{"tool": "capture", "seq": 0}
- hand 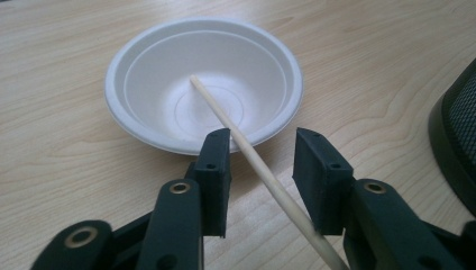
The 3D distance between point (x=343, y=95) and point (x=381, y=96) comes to 3.8 cm.
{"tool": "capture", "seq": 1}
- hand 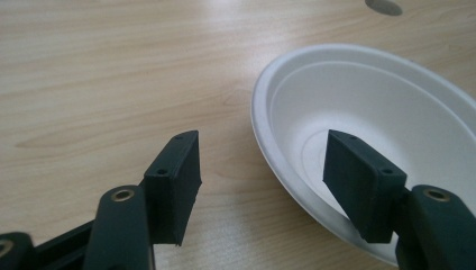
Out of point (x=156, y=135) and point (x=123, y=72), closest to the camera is point (x=156, y=135).
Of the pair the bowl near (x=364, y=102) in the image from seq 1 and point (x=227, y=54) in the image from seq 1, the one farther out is point (x=227, y=54) in the image from seq 1.
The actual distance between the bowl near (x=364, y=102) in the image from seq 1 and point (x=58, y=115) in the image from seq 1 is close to 20.0 cm.
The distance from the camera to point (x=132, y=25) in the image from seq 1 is 22.8 cm.
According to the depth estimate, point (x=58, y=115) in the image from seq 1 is 15.8 cm from the camera.
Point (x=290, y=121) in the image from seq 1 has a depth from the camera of 15.7 cm.
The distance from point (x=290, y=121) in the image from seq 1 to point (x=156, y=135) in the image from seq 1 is 8.7 cm.
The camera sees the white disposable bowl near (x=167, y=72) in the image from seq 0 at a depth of 20.2 cm.
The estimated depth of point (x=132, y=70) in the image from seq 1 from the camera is 19.1 cm.
